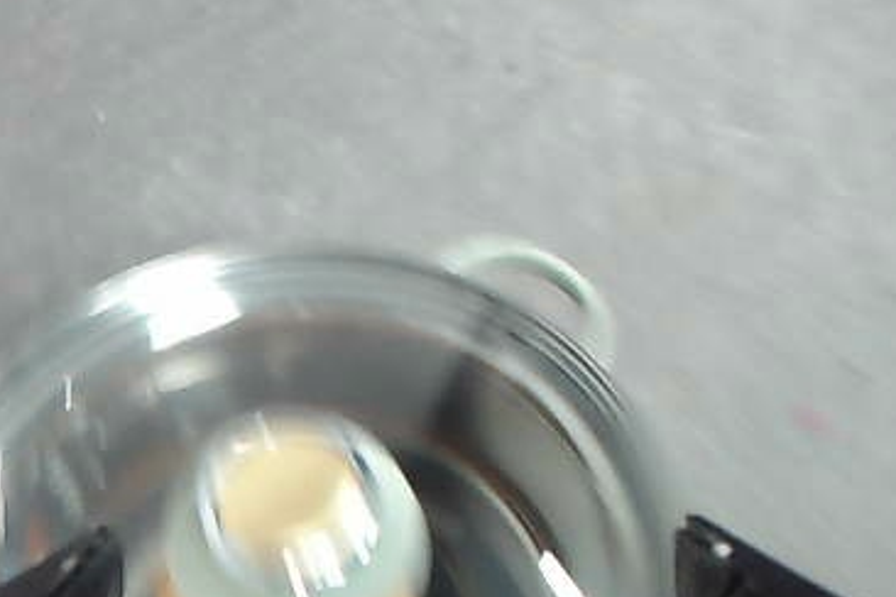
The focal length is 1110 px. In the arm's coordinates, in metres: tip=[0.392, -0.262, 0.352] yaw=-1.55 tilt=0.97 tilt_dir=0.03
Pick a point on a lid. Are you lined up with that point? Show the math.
Lid: at (89, 404)
Spot straight below the gripper: below the picture
Error right in the picture: about -0.103 m
Error up in the picture: about 0.135 m
Picture right, in the arm's axes = (cos(yaw), sin(yaw)) = (cos(-1.55), sin(-1.55)) = (0.021, -1.000)
Picture up, in the arm's axes = (-sin(yaw), cos(yaw)) = (1.000, 0.021)
Move = error right * picture right + error up * picture up = -0.103 * (0.021, -1.000) + 0.135 * (1.000, 0.021) = (0.133, 0.106) m
Target = tip + move = (0.392, -0.262) + (0.133, 0.106) = (0.525, -0.156) m
Length of the move = sqrt(0.133^2 + 0.106^2) = 0.170 m
Lined up (within 0.02 m)? 0.170 >= 0.02, so no
